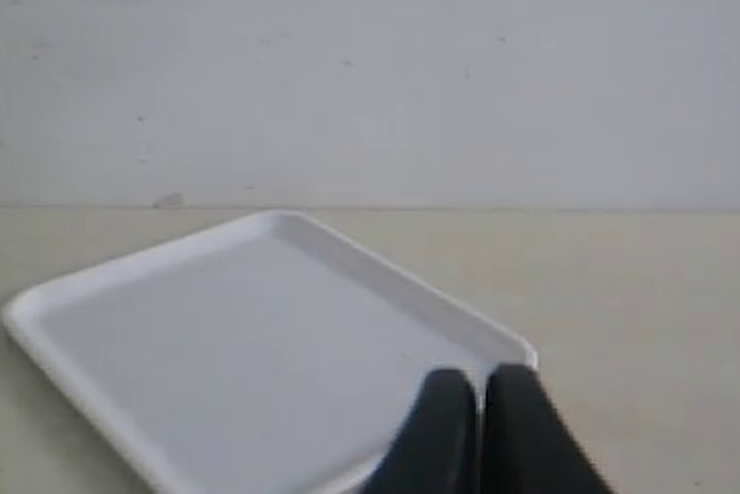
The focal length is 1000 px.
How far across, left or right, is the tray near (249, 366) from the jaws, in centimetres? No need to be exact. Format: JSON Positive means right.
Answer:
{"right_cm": -12}
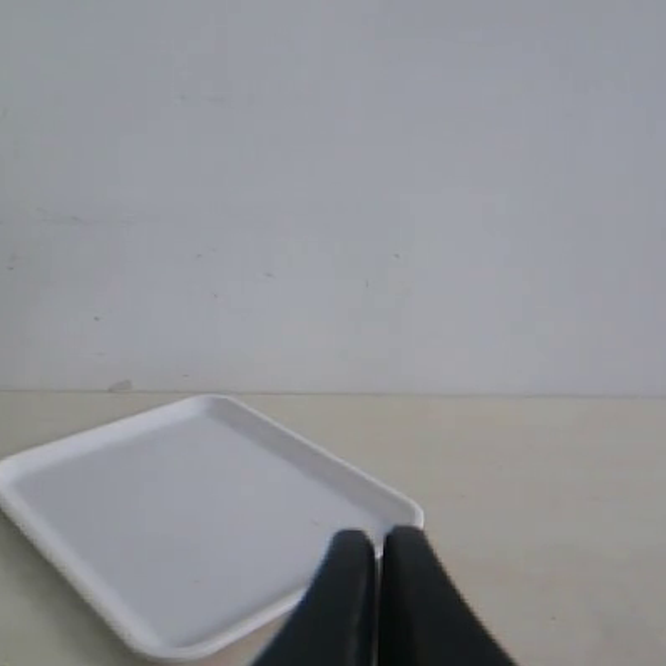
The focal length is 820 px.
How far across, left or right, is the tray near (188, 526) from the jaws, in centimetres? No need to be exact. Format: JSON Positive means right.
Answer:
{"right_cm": -12}
